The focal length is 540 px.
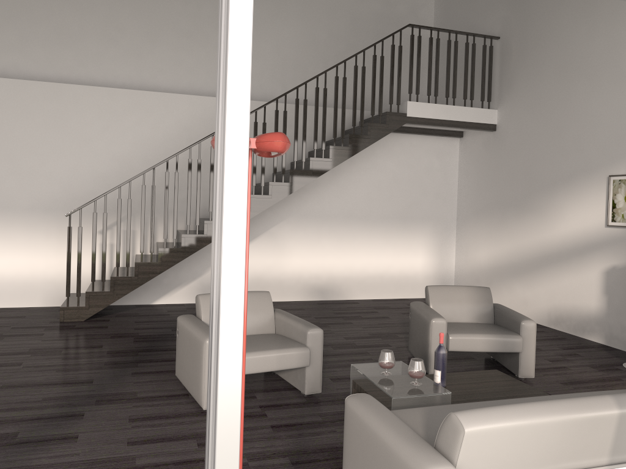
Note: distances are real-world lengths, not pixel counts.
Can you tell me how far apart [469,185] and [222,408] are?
26.5ft

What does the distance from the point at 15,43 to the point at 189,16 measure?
258 cm

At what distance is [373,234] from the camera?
8.67 meters

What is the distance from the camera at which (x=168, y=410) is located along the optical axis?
3.81 meters

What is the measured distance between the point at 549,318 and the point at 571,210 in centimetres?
143

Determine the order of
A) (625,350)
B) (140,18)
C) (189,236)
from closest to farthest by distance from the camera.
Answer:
(625,350) → (189,236) → (140,18)

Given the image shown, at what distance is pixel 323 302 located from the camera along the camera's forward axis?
8.25 metres

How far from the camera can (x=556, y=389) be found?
178 inches

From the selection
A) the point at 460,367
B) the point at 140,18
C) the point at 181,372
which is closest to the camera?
the point at 181,372

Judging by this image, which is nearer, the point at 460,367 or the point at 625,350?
the point at 460,367

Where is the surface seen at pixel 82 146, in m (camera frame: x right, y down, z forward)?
(-3.13, -0.90, 7.34)

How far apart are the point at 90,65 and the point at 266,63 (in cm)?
275

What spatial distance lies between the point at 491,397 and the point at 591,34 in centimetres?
492

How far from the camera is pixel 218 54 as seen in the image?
1331mm

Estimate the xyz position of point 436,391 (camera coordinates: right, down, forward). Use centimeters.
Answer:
(76, 110, 334)

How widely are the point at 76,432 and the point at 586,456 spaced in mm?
2896

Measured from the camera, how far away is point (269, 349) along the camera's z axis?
3952 mm

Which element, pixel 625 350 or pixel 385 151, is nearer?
pixel 625 350

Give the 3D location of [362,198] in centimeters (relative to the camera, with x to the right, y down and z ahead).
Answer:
(79, -23, 859)

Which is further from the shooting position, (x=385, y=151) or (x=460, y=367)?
(x=385, y=151)

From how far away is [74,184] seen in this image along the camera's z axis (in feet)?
24.0

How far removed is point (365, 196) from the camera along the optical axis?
8604mm

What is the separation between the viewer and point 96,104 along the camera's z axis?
7383 mm
